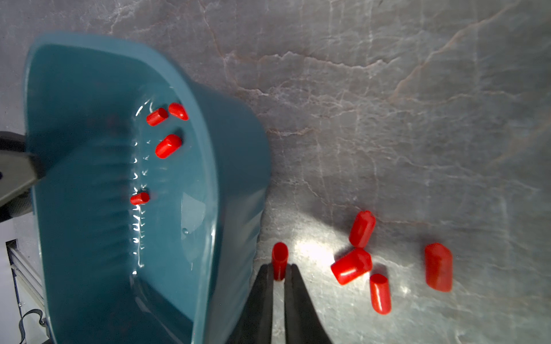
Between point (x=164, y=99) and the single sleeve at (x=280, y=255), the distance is 14.5 cm.
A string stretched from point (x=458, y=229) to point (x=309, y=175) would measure 7.4 cm.
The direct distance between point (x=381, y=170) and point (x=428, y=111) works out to 3.2 cm.
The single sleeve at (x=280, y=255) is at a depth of 8.9 cm.
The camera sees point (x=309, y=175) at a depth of 11.7 cm.
